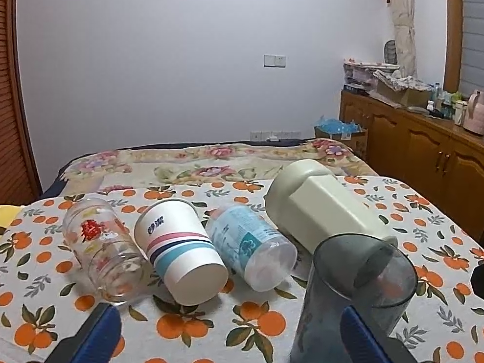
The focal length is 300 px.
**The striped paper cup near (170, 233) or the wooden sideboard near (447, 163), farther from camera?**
the wooden sideboard

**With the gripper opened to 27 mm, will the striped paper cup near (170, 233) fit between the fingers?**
no

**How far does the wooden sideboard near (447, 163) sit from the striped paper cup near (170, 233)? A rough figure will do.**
160 cm

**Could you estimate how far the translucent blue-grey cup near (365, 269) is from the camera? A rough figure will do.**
16 cm

